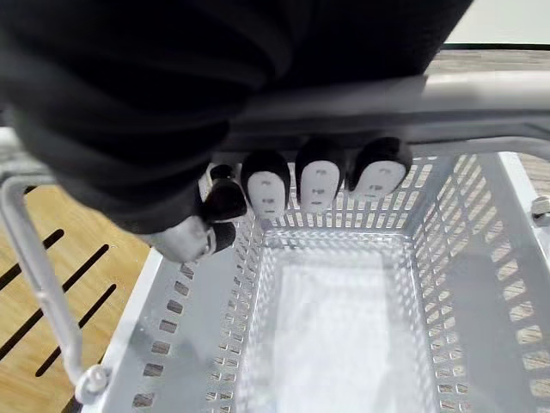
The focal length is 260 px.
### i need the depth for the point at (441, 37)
6.0 cm

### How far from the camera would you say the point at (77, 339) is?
18.3 cm

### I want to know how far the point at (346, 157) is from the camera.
8.5 cm

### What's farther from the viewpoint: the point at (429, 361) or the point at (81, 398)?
the point at (429, 361)

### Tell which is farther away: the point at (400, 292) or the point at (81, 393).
the point at (400, 292)

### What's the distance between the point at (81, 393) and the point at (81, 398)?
0.3 cm

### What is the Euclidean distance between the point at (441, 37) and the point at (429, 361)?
31.7 cm

